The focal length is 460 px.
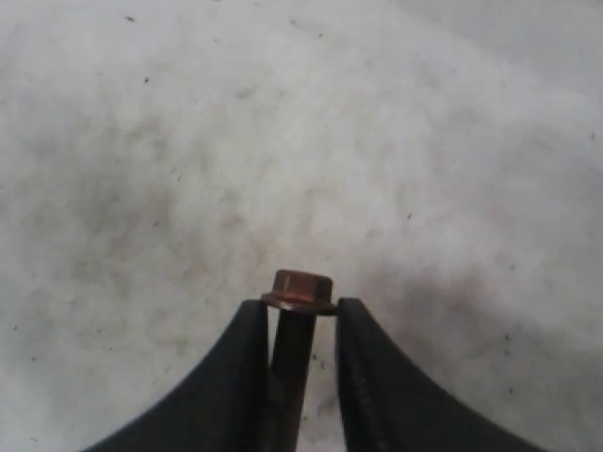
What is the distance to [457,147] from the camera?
164 millimetres

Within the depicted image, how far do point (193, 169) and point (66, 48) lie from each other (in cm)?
9.5

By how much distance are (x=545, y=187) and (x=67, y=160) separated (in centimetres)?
20.1

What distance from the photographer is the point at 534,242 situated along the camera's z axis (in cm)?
15.3

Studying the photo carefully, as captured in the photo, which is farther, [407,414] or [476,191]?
[476,191]

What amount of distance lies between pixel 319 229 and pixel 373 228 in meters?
0.021

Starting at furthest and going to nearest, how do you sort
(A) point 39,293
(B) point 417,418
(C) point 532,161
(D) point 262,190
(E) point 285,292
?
(A) point 39,293 > (D) point 262,190 > (C) point 532,161 > (E) point 285,292 > (B) point 417,418

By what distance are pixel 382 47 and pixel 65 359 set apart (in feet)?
0.625

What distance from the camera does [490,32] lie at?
0.165 m

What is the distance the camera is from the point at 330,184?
177 millimetres

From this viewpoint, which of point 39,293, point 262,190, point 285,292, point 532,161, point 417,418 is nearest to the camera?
point 417,418

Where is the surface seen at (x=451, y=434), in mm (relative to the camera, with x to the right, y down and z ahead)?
(20, 31, 64)

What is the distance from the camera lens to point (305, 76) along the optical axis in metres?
0.185

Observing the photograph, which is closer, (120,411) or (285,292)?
(285,292)

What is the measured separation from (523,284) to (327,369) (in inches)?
2.93

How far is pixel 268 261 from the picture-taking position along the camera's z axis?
0.598ft

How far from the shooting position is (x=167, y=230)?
0.198 meters

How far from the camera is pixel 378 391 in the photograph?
7.7cm

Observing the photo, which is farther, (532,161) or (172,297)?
(172,297)

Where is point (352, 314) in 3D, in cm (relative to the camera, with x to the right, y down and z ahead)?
(1.1, 2.5, 10.6)

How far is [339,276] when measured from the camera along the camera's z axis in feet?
0.567

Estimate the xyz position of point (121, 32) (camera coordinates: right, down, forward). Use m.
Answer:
(-0.084, -0.080, 0.216)

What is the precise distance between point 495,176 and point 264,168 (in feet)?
0.281
